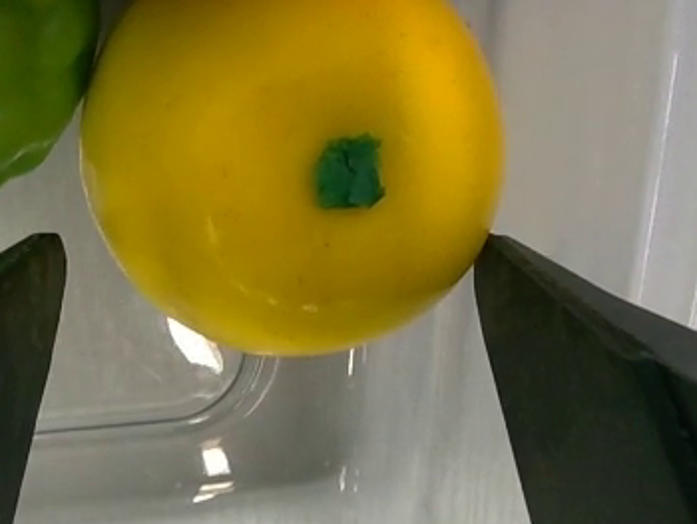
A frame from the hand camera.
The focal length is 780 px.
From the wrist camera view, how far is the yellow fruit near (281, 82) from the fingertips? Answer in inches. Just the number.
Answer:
1.7
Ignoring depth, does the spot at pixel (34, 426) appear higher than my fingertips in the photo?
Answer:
no
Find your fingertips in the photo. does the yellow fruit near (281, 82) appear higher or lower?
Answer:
higher
